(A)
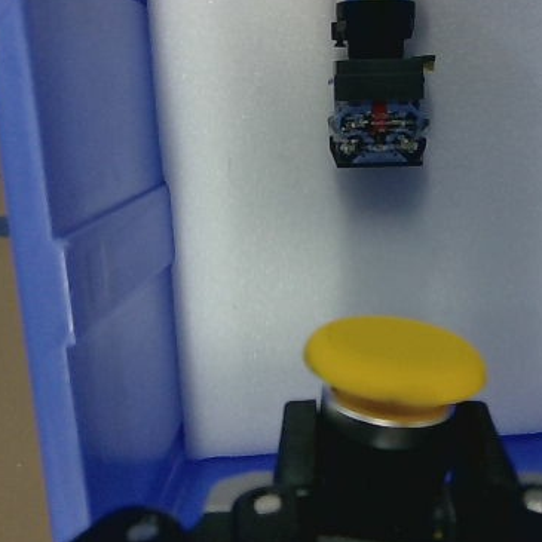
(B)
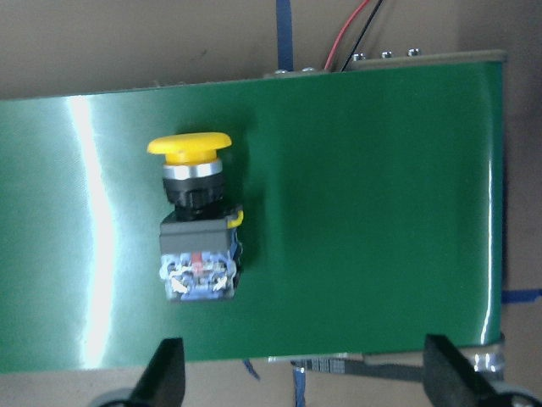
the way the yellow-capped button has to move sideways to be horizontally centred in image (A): left.
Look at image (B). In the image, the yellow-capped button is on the left.
